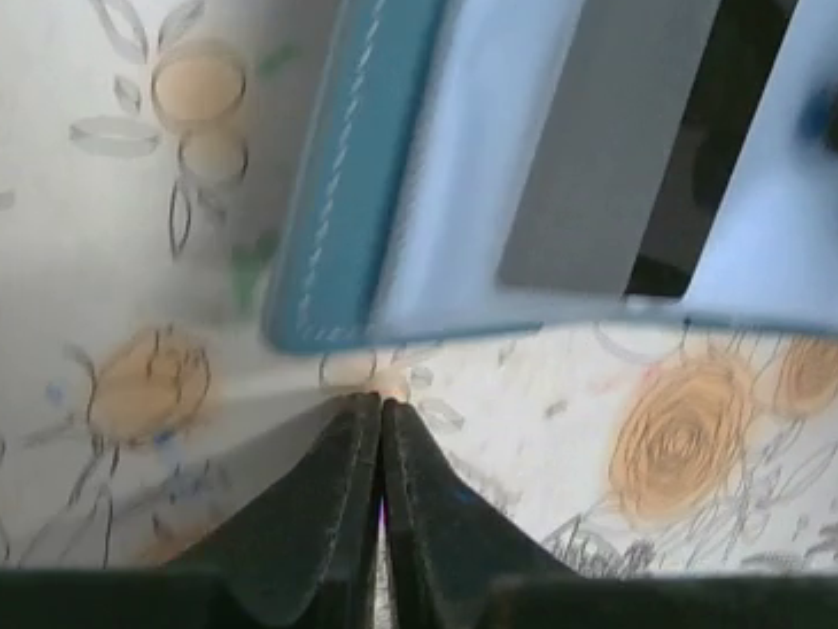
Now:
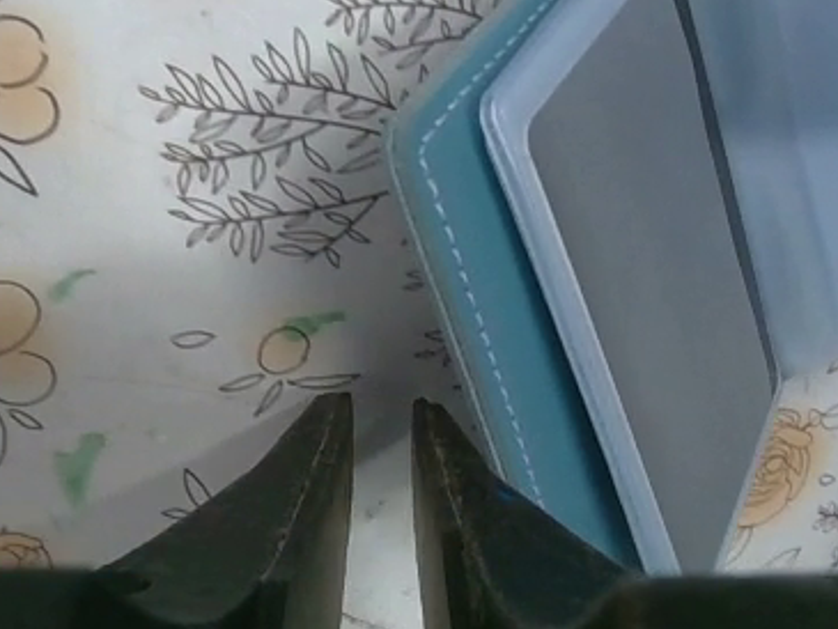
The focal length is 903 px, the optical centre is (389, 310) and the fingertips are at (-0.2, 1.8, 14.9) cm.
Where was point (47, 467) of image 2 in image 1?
[223, 262]
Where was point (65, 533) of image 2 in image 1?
[227, 342]
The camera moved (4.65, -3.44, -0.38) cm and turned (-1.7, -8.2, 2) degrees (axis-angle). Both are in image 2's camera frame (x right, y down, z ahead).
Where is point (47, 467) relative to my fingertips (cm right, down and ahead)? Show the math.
Same point in image 1: (223, 262)
Lens distortion: small
With the camera's turn undone = (223, 262) rotated by (1.7, 8.2, -2) degrees = (352, 240)
Parallax in x = 352 - 47 = 305 px
Pixels from centre = 352 - 389 = -37 px
Depth = (focal length × move right - pixels from centre × move ahead) / parallax = (903 × 4.65 - (-37) × (-0.38)) / 305 = (4198.95 - 14.06) / 305 = 4184.89 / 305 = 13.7 cm
Right of the camera = (x - centre x) × depth / focal length = (47 - 389) × 13.7 / 903 = -5.2 cm
Down from the camera = (y - centre y) × depth / focal length = (467 - 310) × 13.7 / 903 = 2.4 cm
From the fingertips = (right, down, depth) - fingertips = (-5.2, 2.4, 13.7) - (-0.2, 1.8, 14.9) = (-5.0, 0.6, -1.2) cm
Is that point where the fingertips would close? no
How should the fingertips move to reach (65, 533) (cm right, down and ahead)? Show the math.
Same point in image 1: (227, 342)
Lens distortion: small
With the camera's turn undone = (227, 342) rotated by (1.7, 8.2, -2) degrees = (359, 318)
Parallax in x = 359 - 65 = 294 px
Pixels from centre = 359 - 389 = -30 px
Depth = (focal length × move right - pixels from centre × move ahead) / parallax = (903 × 4.65 - (-30) × (-0.38)) / 294 = (4198.95 - 11.4) / 294 = 4187.55 / 294 = 14.2 cm
Right of the camera = (x - centre x) × depth / focal length = (65 - 389) × 14.2 / 903 = -5.1 cm
Down from the camera = (y - centre y) × depth / focal length = (533 - 310) × 14.2 / 903 = 3.5 cm
From the fingertips = (right, down, depth) - fingertips = (-5.1, 3.5, 14.2) - (-0.2, 1.8, 14.9) = (-4.9, 1.7, -0.7) cm
Is that point where the fingertips would close? maybe
